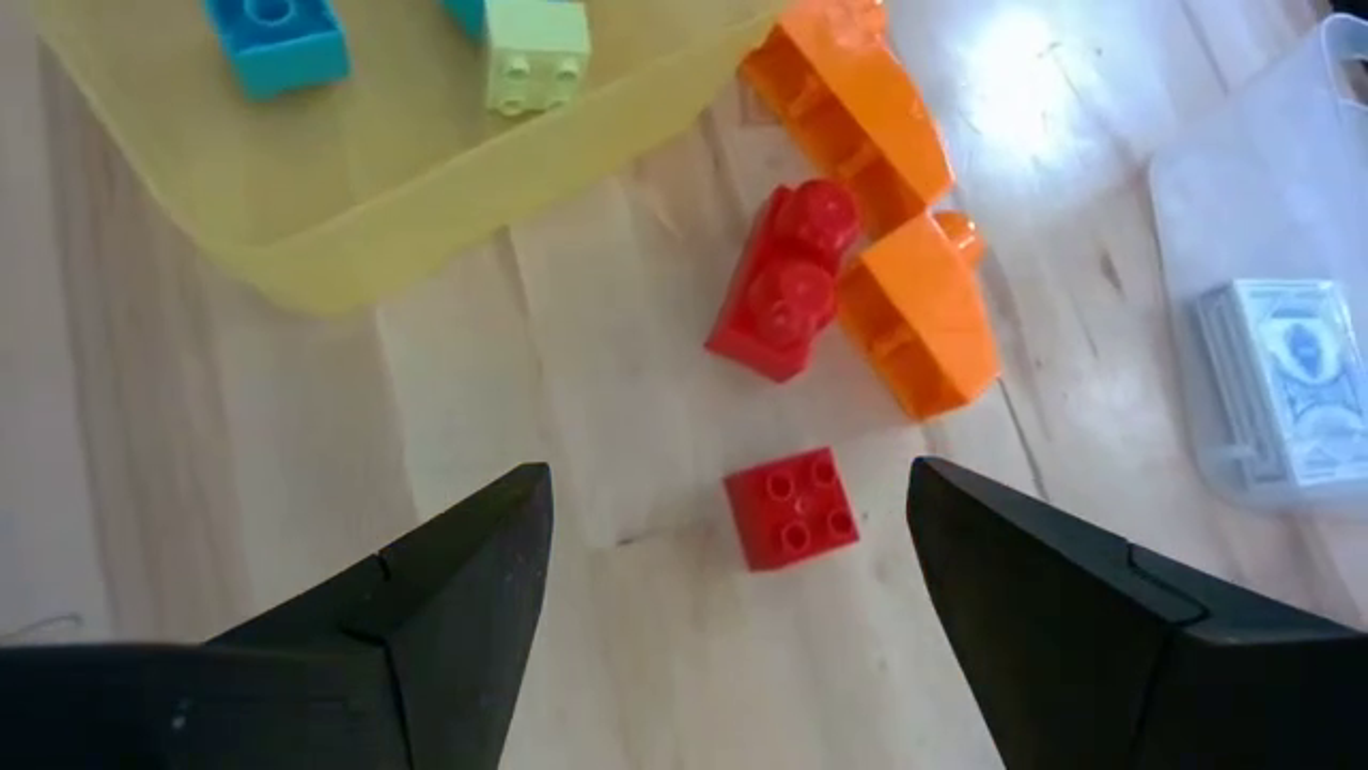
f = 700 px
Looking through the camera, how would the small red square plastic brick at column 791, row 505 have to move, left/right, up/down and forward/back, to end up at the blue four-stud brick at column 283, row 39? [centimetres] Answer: left: 14.9 centimeters, up: 13.7 centimeters, back: 1.6 centimeters
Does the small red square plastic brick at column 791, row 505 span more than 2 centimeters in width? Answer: yes
